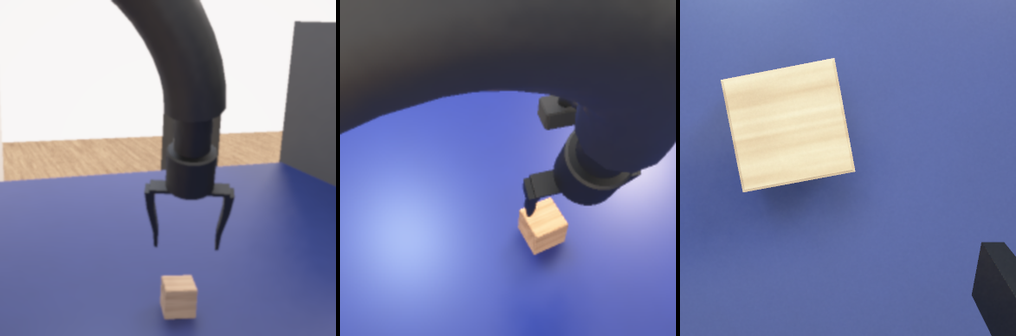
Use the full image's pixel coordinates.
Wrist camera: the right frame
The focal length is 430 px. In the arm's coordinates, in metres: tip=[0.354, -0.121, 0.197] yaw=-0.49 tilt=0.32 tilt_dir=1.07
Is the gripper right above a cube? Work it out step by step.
Cube: at (788, 125)
Going straight down, the gripper lands at: (804, 178)
Offset right in the picture ≈ -0.007 m
Offset up in the picture ≈ 0.030 m
Picture right, in the arm's axes = (cos(yaw), sin(yaw)) = (cos(-0.49), sin(-0.49)) = (0.882, -0.471)
Picture up, in the arm's axes = (-sin(yaw), cos(yaw)) = (0.471, 0.882)
Move = offset right · picture right + offset up · picture up = -0.007 · (0.882, -0.471) + 0.030 · (0.471, 0.882) = (0.008, 0.030) m
New position = tip + move = (0.354, -0.121) + (0.008, 0.030) = (0.362, -0.091) m
Length of the move = √(0.008² + 0.030²) = 0.031 m
Lined up (within 0.02 m)? 0.031 ≥ 0.02, so no
